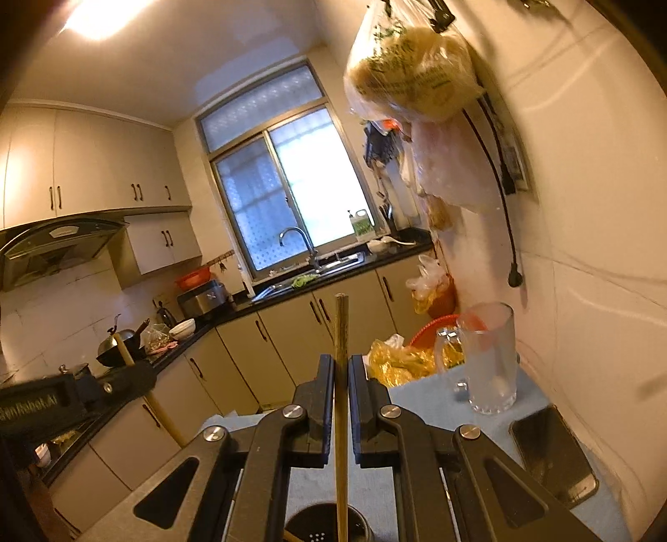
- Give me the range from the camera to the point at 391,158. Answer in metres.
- 1.309 metres
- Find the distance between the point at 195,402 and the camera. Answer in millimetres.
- 1150 millimetres
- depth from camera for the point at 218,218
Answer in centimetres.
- 190.6 centimetres
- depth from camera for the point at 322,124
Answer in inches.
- 67.6 inches
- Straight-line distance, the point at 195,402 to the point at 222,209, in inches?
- 59.9 inches
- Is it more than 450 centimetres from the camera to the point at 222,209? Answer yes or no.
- no
